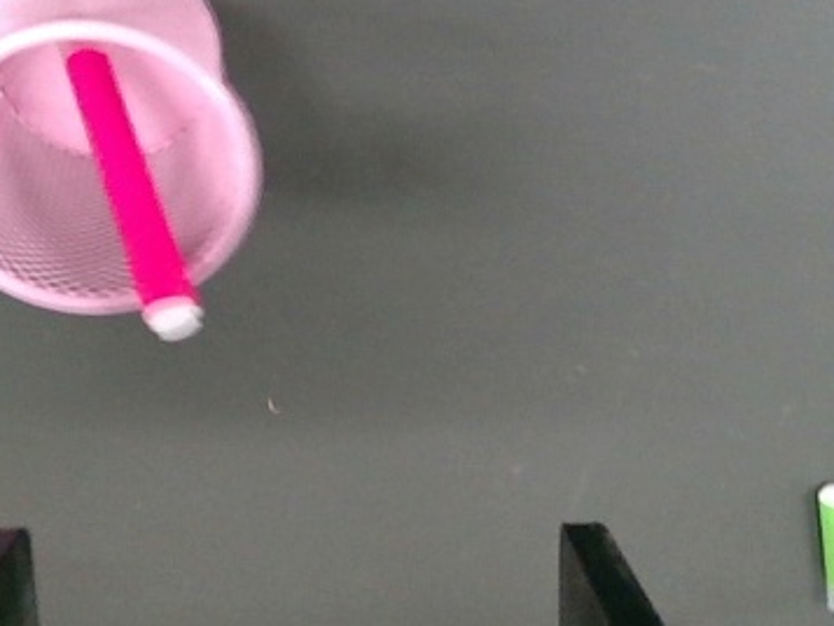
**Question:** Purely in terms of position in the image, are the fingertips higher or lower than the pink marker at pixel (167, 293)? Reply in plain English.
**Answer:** In the image, the fingertips appear lower than the pink marker at pixel (167, 293).

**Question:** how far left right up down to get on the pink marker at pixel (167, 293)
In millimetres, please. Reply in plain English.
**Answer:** Roughly 44 mm to the left and 40 mm up.

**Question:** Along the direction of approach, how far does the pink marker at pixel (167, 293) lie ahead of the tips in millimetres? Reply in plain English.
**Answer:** Approximately 98 mm.

